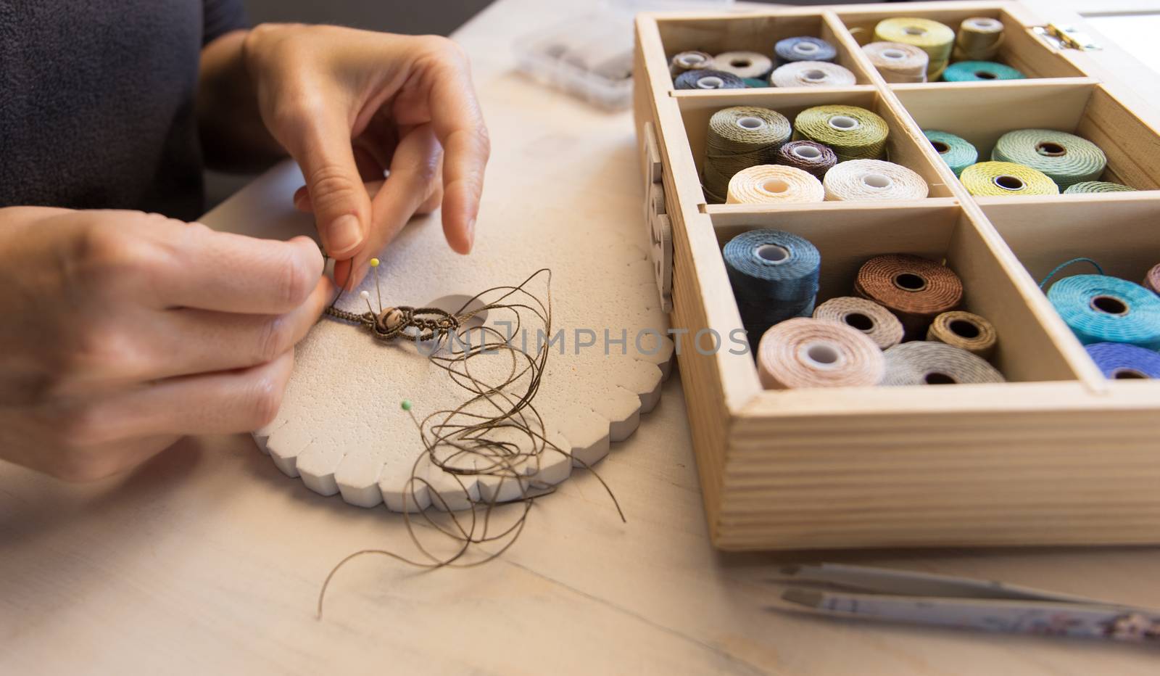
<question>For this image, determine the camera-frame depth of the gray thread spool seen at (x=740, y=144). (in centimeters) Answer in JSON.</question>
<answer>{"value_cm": 43.5}</answer>
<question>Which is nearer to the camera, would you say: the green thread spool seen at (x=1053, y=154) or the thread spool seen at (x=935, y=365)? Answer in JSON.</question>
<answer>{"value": "thread spool"}</answer>
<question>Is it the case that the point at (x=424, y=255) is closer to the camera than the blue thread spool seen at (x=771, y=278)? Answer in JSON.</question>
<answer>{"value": false}</answer>
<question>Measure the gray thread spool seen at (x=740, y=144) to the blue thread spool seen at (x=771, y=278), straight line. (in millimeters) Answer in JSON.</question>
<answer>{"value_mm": 105}</answer>
